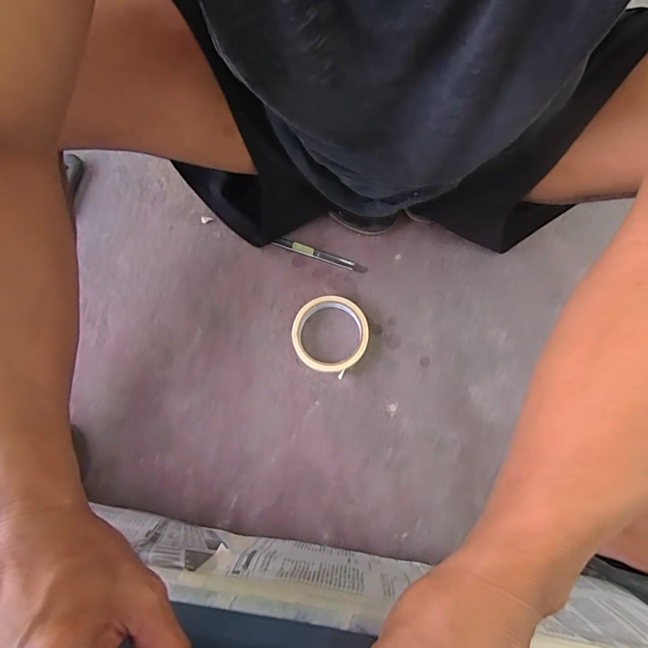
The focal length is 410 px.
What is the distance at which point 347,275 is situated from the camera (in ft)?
1.79

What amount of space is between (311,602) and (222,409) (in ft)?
0.89

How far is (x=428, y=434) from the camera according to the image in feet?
1.62

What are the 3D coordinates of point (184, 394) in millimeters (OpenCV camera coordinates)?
(-172, 88, 512)

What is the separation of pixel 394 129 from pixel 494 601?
0.32 m

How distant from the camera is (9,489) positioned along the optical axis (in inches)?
7.86

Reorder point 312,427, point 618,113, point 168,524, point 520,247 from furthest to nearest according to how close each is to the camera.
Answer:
point 520,247 → point 312,427 → point 168,524 → point 618,113

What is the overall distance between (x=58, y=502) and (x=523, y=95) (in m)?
0.36

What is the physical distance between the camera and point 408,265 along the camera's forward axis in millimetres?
550

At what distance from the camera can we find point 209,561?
32.5cm

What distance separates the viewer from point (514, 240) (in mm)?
543

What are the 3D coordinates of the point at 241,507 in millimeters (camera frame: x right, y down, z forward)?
(-96, 213, 475)

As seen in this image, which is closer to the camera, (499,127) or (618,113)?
(499,127)

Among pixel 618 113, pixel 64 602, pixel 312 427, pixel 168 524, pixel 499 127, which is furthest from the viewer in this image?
pixel 312 427

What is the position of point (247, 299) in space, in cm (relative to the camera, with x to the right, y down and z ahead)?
(-10.0, -3.2, 54.6)

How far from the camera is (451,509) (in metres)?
0.47

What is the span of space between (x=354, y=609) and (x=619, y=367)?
0.22 metres

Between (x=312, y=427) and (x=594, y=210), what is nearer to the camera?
(x=312, y=427)

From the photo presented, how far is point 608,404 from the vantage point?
196mm

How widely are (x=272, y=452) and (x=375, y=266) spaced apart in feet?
0.89

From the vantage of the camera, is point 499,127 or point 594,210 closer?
point 499,127

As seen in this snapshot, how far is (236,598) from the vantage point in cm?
27.2

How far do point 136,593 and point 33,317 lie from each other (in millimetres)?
153
